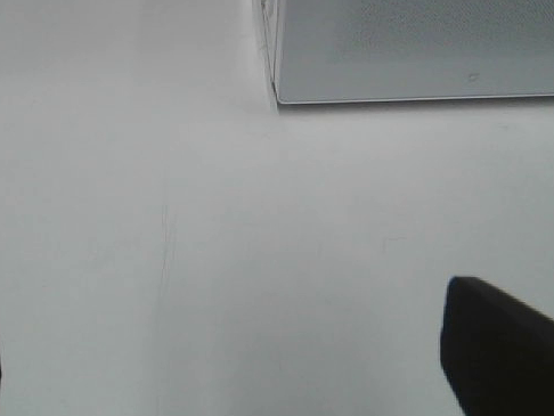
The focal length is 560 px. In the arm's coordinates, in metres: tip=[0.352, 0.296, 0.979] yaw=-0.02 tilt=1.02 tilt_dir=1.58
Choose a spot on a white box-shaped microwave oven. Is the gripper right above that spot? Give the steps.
White box-shaped microwave oven: pixel (373, 19)
Where the gripper would land: below the picture
Error right in the picture: about 0.118 m
Error up in the picture: about 0.338 m
Picture right, in the arm's axes = (cos(yaw), sin(yaw)) = (cos(-0.02), sin(-0.02)) = (1.000, -0.020)
Picture up, in the arm's axes = (-sin(yaw), cos(yaw)) = (0.020, 1.000)
Move = error right * picture right + error up * picture up = 0.118 * (1.000, -0.020) + 0.338 * (0.020, 1.000) = (0.125, 0.336) m
Target = tip + move = (0.352, 0.296) + (0.125, 0.336) = (0.477, 0.632) m
Length of the move = sqrt(0.125^2 + 0.336^2) = 0.358 m
Lined up (within 0.02 m)? 0.358 >= 0.02, so no
